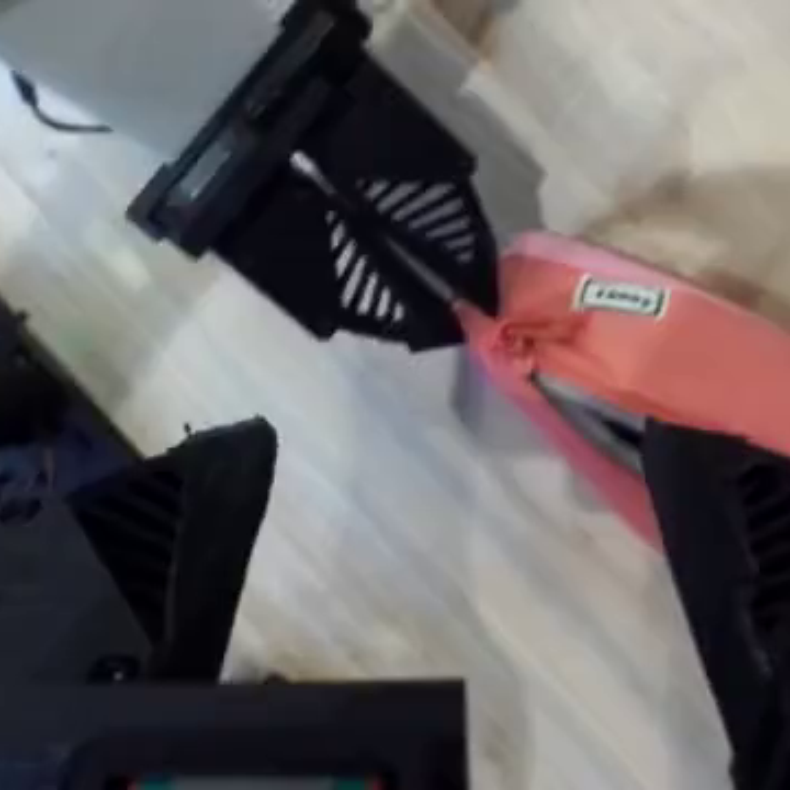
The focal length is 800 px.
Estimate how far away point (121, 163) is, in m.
0.43
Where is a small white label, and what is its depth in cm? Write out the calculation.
Pixel: (602, 295)
Edges: (578, 292), (665, 302)
Size in pixels = √((665 - 578)² + (302 - 292)²) = 88 px
Physical size ≈ 3.5 cm
Distance from the camera = focal length · physical size / size in pixels = 800 · 3.5 / 88 = 31.8 cm
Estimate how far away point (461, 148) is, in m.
0.28
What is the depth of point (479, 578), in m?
0.42
